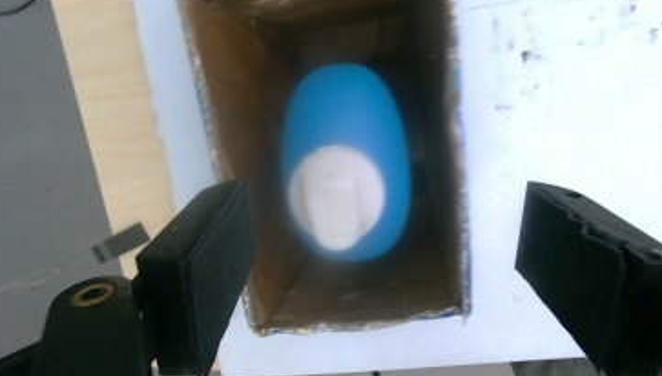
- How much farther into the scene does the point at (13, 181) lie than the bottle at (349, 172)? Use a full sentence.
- The point at (13, 181) is farther from the camera than the bottle at (349, 172) by 98.6 centimeters.
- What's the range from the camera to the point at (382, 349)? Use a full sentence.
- In this image, the depth of the point at (382, 349) is roughly 36.0 centimeters.
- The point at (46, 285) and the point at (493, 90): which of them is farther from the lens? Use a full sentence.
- Seen from the camera, of the point at (46, 285) and the point at (493, 90) the further one is the point at (46, 285).
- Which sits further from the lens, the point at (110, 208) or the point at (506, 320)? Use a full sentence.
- For the point at (506, 320) versus the point at (110, 208), the deeper object is the point at (110, 208).
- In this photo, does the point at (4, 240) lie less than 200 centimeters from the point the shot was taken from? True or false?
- True
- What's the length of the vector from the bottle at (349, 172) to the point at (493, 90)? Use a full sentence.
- In the real scene, the bottle at (349, 172) and the point at (493, 90) are separated by 20.3 centimeters, point to point.
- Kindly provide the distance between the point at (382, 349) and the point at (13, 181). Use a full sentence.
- A straight line from the point at (382, 349) to the point at (13, 181) would be 122.6 centimeters long.
